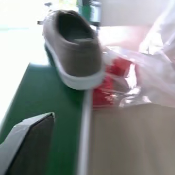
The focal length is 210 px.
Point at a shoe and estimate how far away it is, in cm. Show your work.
Position in the image: (73, 46)
Opposite edges: (57, 10), (93, 88)
Apparent size = sqrt((93 - 57)^2 + (88 - 10)^2) = 86 px
Physical size: about 9.3 cm
Distance = focal length * physical size / apparent size = 210 * 9.3 / 86 = 22.7 cm
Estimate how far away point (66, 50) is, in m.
0.22
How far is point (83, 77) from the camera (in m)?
0.24
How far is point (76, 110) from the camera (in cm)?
22.1
